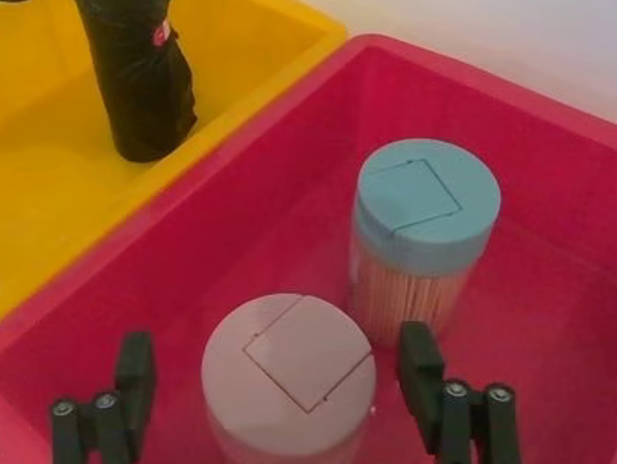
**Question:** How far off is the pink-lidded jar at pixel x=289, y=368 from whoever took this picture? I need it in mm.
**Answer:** 170 millimetres or so.

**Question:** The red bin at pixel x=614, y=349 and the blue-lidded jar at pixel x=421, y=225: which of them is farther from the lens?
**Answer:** It would be the red bin.

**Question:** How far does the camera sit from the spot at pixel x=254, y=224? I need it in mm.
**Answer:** The depth is 298 millimetres.

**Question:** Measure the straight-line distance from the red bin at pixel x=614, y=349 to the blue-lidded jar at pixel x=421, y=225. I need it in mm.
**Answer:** ~132 millimetres

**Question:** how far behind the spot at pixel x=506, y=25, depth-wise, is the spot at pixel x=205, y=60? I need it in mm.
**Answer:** by 59 millimetres

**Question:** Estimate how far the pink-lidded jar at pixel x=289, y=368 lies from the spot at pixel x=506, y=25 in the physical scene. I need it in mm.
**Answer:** 239 millimetres or so.

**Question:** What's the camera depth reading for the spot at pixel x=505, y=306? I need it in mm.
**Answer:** 295 millimetres, roughly.

